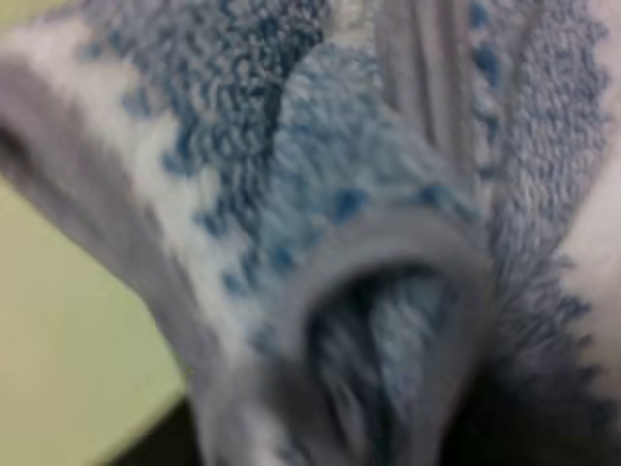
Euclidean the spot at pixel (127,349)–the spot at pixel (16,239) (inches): 2
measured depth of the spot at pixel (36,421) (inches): 7
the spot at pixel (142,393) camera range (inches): 8
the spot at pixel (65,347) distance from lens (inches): 8
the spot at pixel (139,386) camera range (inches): 8
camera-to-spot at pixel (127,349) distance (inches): 8
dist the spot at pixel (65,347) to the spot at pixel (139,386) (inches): 1
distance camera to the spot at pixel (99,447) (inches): 7
